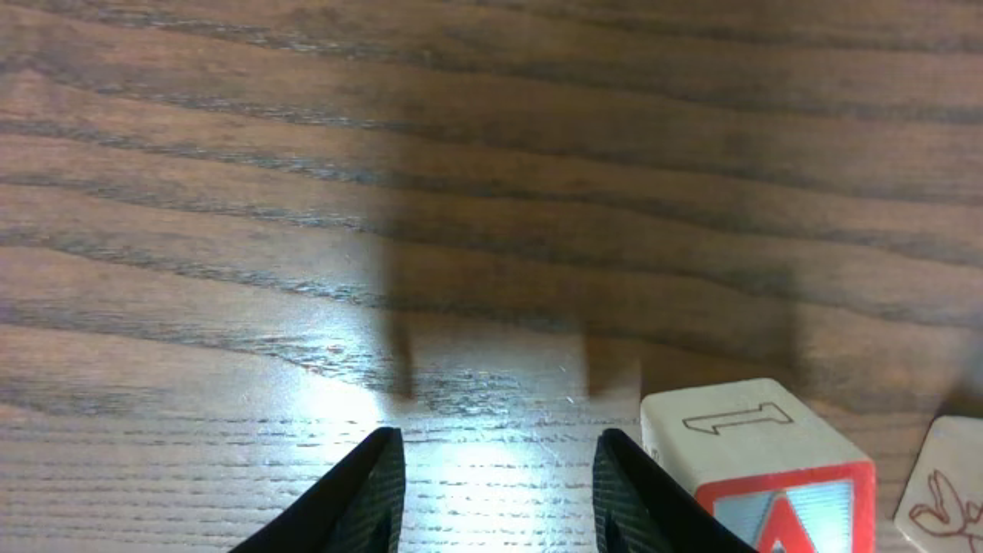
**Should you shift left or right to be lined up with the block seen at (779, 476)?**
Right, as far as I can tell.

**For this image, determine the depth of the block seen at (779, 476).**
About 79 millimeters.

